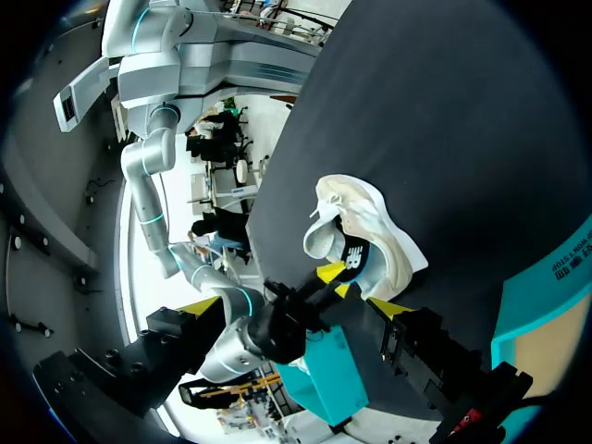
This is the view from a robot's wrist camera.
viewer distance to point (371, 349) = 38.9 cm
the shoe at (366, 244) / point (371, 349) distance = 30.4 cm
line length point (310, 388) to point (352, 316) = 50.2 cm
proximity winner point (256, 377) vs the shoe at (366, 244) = The shoe at (366, 244)
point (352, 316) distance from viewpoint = 44.7 cm
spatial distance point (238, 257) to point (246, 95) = 333.1 cm
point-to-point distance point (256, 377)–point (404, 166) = 281.3 cm
